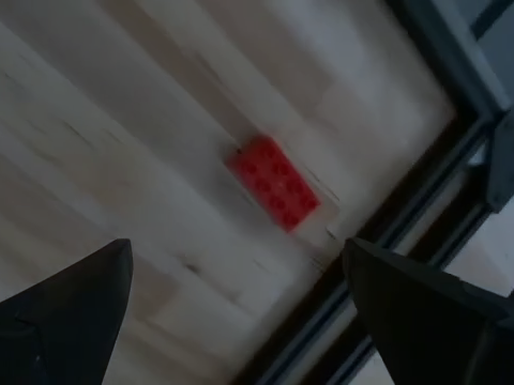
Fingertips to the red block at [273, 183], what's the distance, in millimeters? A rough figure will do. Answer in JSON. {"answer_mm": 137}
